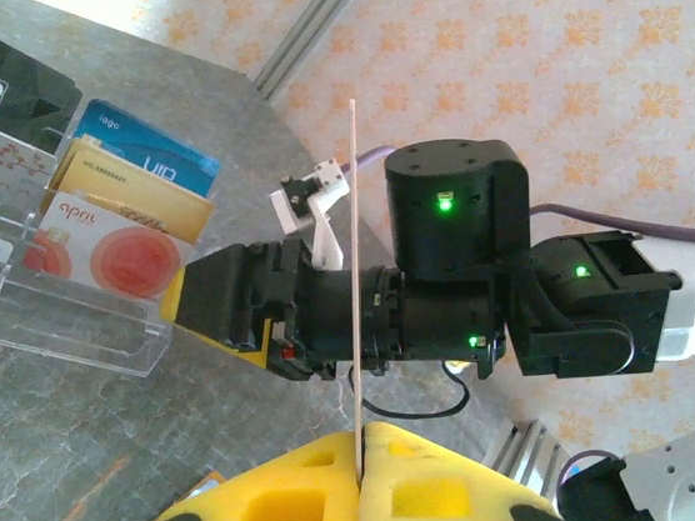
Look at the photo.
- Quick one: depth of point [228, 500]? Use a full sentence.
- Looking through the camera, point [228, 500] is about 2.6 inches away.
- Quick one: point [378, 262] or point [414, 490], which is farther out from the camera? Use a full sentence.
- Of point [414, 490] and point [378, 262], the one sitting further away is point [378, 262].
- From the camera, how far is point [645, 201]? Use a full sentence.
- From where the picture was taken, point [645, 201] is about 25.1 inches away.
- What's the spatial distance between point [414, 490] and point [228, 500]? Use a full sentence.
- The direct distance between point [414, 490] and point [228, 500] works out to 1.0 inches.
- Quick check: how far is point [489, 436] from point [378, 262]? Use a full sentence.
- Measured in 3D, the distance from point [489, 436] to point [378, 262] is 11.0 inches.
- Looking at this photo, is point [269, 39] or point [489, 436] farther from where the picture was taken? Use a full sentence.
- Comparing point [269, 39] with point [489, 436], the object at greater depth is point [269, 39].
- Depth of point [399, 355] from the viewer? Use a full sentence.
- Point [399, 355] has a depth from the camera of 11.2 inches.
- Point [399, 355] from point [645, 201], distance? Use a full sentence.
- The estimated distance from point [645, 201] to point [399, 355] is 20.8 inches.
